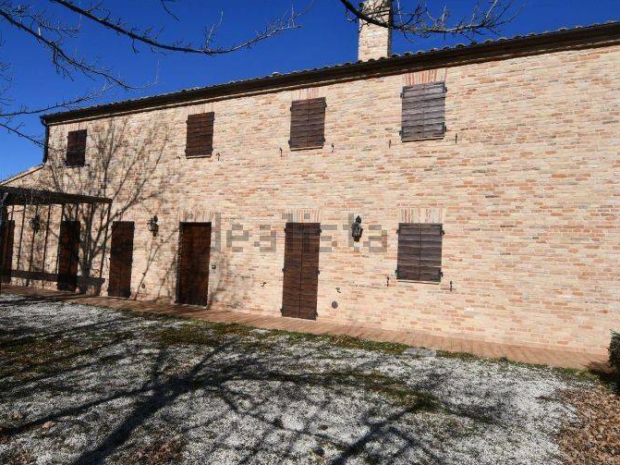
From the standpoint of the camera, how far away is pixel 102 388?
169 inches

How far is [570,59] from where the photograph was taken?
7547 mm

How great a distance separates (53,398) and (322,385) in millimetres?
3042

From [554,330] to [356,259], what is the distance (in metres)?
3.87

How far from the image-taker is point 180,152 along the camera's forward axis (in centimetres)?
1064

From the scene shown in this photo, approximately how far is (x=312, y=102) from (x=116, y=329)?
6.66 meters

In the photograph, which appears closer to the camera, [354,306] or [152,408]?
[152,408]

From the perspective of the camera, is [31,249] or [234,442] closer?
[234,442]

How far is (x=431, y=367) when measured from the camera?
5906mm

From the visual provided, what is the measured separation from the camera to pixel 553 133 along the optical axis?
7529 millimetres

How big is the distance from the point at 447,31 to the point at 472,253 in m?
5.83

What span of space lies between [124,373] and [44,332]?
10.1 feet

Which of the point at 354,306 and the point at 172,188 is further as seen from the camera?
the point at 172,188

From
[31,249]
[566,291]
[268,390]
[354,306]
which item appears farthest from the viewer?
[31,249]

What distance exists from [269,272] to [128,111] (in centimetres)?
689

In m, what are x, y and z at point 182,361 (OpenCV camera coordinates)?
(-1.88, 1.89, 5.52)

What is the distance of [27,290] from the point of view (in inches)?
458

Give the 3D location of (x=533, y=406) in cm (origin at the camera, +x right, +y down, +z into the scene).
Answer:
(257, 201, 463)

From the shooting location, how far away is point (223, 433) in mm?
3463

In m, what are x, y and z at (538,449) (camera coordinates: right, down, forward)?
(2.03, 1.95, 3.59)

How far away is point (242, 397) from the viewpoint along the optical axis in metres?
4.30

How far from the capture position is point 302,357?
6122 millimetres

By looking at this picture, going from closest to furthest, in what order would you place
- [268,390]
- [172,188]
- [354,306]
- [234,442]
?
1. [234,442]
2. [268,390]
3. [354,306]
4. [172,188]
